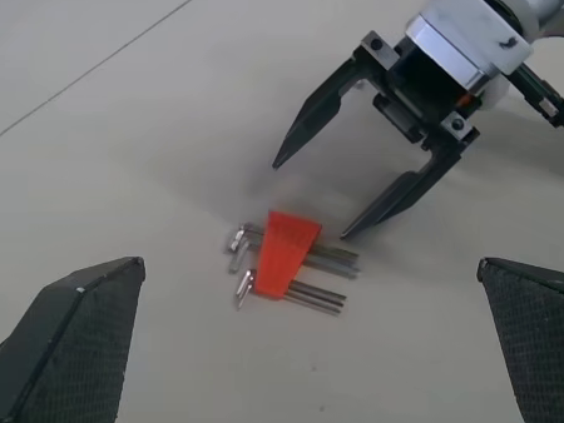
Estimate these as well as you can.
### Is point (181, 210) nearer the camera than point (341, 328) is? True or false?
False.

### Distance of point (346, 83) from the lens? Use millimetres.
256 millimetres.

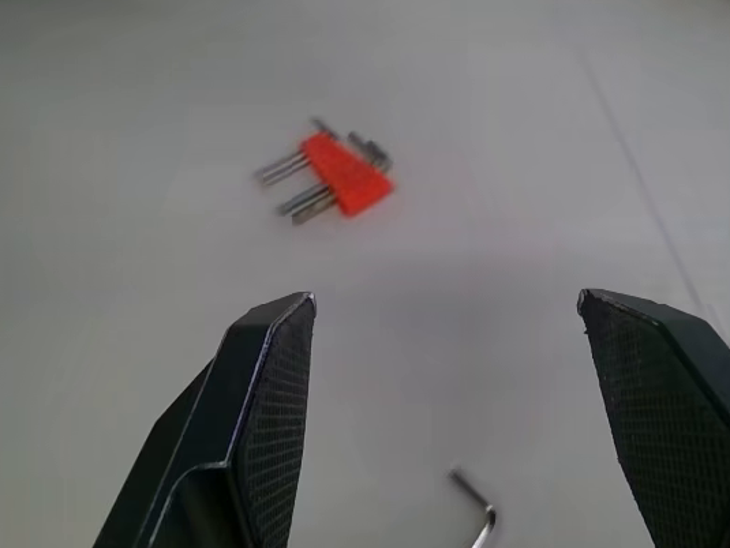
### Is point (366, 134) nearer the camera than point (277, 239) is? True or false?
False.

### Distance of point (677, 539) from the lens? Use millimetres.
68 millimetres.

